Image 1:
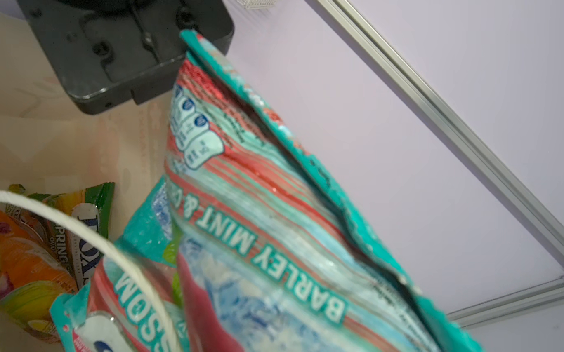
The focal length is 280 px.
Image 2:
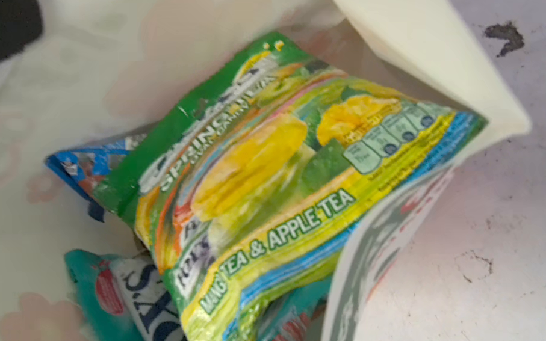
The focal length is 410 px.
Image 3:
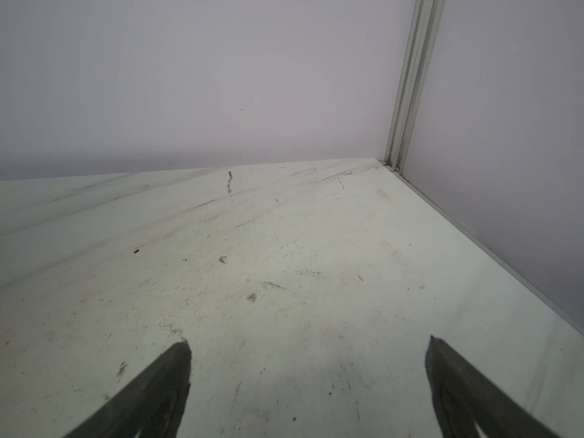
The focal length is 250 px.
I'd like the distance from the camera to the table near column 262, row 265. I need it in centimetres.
Around 24.7 centimetres.
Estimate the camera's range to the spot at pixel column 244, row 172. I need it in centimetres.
Depth: 41.4 centimetres.
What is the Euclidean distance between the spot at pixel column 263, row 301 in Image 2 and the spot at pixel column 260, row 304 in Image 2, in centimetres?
It's about 0.2 centimetres.
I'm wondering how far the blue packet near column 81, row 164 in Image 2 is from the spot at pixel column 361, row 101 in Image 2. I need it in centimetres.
roughly 14.4 centimetres
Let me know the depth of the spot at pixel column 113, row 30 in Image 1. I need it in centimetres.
Its depth is about 9.4 centimetres.
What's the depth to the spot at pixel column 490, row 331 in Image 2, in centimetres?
26.0 centimetres from the camera.
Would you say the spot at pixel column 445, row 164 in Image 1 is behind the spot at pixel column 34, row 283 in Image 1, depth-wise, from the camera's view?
yes
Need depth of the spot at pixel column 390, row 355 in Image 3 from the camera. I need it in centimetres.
Looks like 17.8 centimetres.
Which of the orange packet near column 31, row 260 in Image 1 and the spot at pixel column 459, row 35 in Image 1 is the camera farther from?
The spot at pixel column 459, row 35 in Image 1 is more distant.
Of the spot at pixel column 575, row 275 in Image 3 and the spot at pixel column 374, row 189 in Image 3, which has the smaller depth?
The spot at pixel column 575, row 275 in Image 3 sits closer.
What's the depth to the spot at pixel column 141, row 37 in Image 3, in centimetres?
34.1 centimetres or so.
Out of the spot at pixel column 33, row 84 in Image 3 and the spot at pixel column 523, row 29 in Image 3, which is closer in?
The spot at pixel column 523, row 29 in Image 3 is the nearer one.
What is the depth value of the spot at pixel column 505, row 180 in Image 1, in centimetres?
About 58.3 centimetres from the camera.
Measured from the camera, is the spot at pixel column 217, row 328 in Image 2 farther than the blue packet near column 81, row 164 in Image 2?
no
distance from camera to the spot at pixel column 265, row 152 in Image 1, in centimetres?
About 7.0 centimetres.
